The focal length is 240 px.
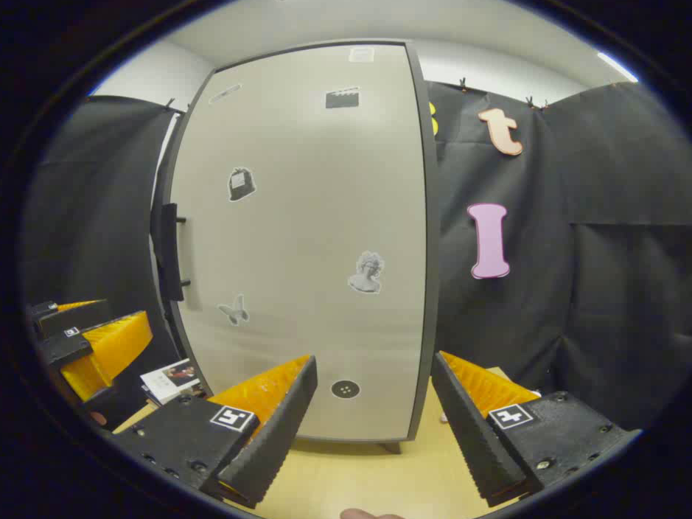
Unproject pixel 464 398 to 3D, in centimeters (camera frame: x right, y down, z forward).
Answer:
(5.4, 7.4, 8.1)

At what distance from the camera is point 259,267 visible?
0.870 feet

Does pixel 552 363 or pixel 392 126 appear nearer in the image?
pixel 392 126

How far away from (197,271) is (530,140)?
1.206 m

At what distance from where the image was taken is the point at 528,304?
665mm

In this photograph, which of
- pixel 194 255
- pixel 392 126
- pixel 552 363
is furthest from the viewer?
pixel 552 363

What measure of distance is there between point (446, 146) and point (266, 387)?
950 millimetres

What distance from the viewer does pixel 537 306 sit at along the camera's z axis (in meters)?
0.655

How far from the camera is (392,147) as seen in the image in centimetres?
23.3

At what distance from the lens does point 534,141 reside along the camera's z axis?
634mm

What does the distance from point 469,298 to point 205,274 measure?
2.496ft

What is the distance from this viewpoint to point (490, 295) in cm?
70.1

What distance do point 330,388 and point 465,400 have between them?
24.1cm

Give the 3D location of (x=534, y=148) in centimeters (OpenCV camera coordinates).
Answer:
(77.6, -55.2, 63.9)

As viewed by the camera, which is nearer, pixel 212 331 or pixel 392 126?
pixel 392 126

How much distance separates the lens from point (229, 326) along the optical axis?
27.8 cm

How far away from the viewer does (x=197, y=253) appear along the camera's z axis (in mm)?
275
